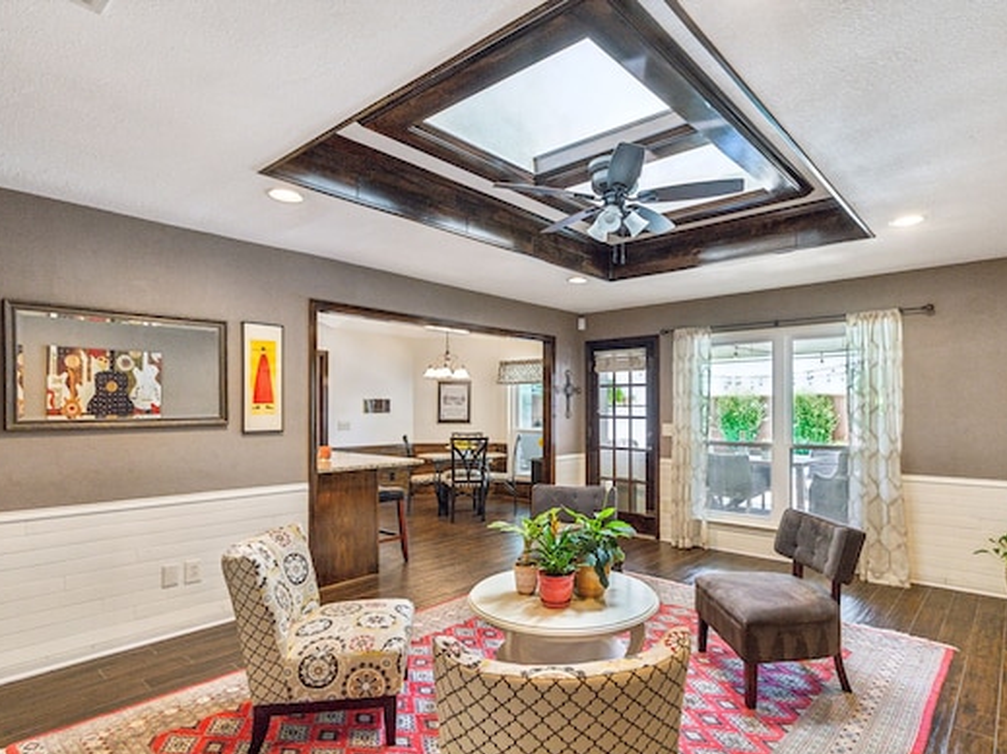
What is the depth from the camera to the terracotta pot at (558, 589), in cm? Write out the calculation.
Edge pixels: (556, 574), (556, 609)
Physical size across the line of sight: about 14.8 cm
Apparent size = 609 - 574 = 35 px
Focal length: about 560 px
Depth = focal length * physical size / apparent size = 560 * 14.8 / 35 = 236.8 cm
